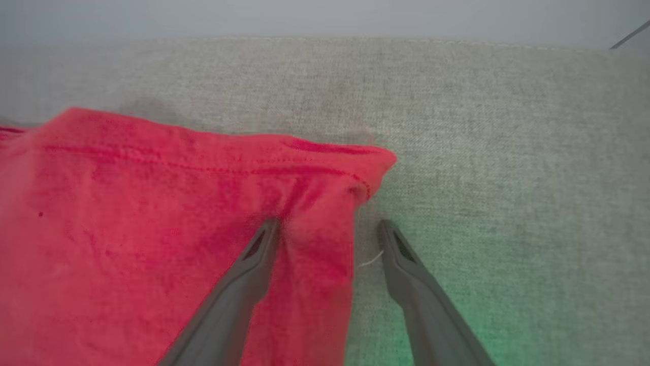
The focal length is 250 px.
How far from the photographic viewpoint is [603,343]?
0.08 m

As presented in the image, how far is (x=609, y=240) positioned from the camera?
0.290 ft

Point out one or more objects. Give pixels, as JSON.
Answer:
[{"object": "garment", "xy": [127, 229]}]
